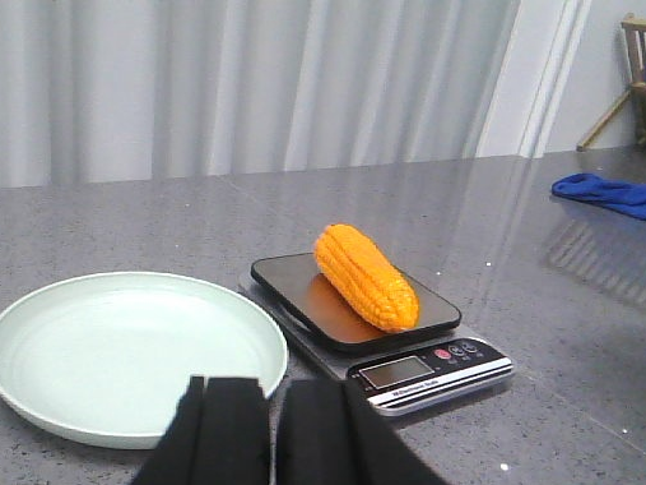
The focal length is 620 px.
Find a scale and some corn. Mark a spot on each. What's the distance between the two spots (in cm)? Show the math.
Scale: pixel (427, 364), depth ~ 45.5 cm
Corn: pixel (354, 264), depth ~ 48.8 cm
Gap across the image ~ 8.8 cm
Depth gap = 48.8 - 45.5 = 3.3 cm
Distance = sqrt(gap across the image**2 + depth gap**2) = sqrt(8.8**2 + 3.3**2) = 9.4 cm
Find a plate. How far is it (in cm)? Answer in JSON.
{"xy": [93, 356], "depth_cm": 43.7}
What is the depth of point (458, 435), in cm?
41.5
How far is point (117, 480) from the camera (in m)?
0.344
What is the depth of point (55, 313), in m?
0.467
